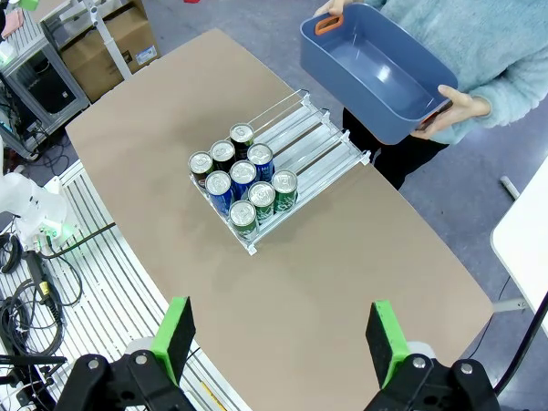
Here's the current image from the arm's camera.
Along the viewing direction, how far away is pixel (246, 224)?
61.5 cm from the camera.

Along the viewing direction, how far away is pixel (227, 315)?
68.5 cm from the camera.

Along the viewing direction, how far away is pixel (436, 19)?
52.7 cm from the camera.

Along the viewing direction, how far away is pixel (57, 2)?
108.8 cm from the camera.

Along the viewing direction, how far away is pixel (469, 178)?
179.3 cm from the camera.

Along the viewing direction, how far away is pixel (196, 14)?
219.3 cm from the camera.

